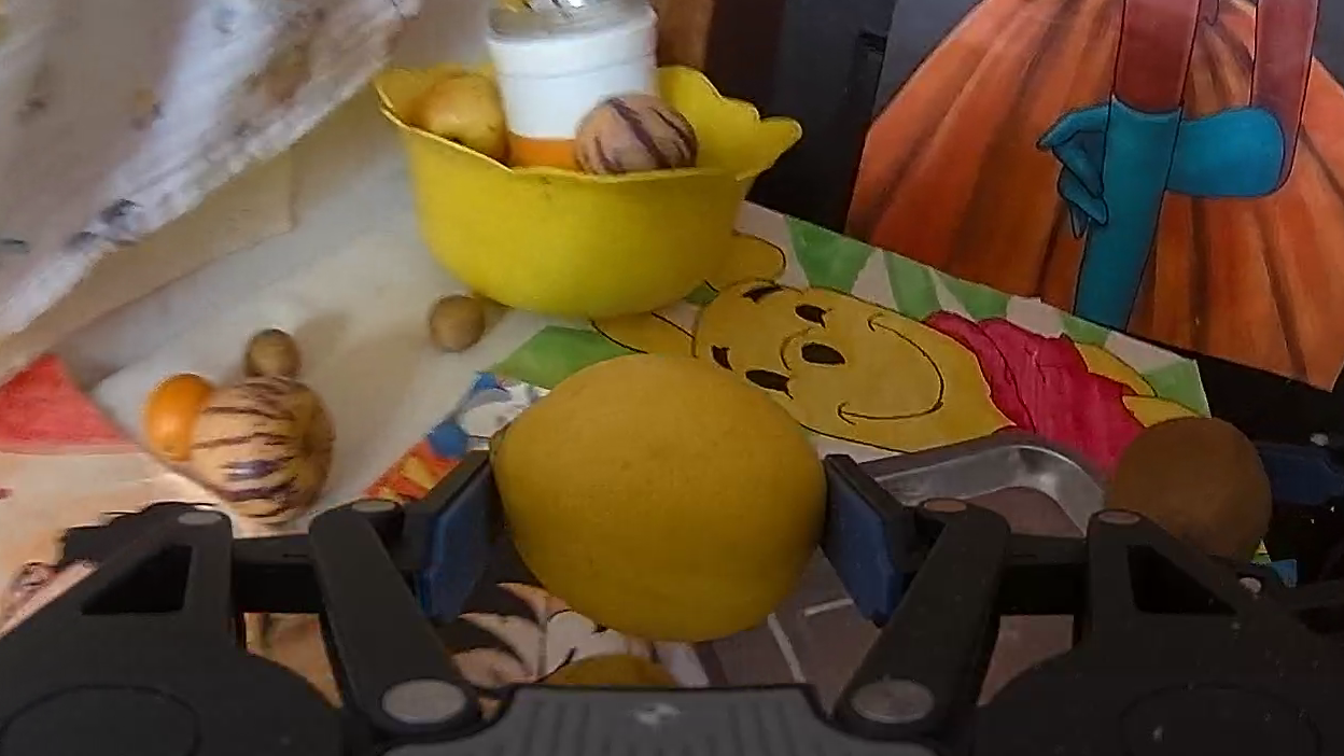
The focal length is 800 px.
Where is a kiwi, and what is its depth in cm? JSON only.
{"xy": [1191, 483], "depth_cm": 18.4}
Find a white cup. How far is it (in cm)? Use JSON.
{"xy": [572, 63], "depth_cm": 35.0}
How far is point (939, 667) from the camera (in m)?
0.06
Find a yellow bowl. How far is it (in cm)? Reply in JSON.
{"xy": [588, 229], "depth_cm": 35.2}
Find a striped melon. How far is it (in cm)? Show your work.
Pixel: (637, 138)
Opposite edges: (576, 137), (692, 128)
Size in pixels = sqrt((692 - 576)^2 + (137 - 128)^2) = 116 px
True size ≈ 5.0 cm
Depth = focal length * true size / size in pixels = 800 * 5.0 / 116 = 34.5 cm
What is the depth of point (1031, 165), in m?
0.68
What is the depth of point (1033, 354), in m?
0.44
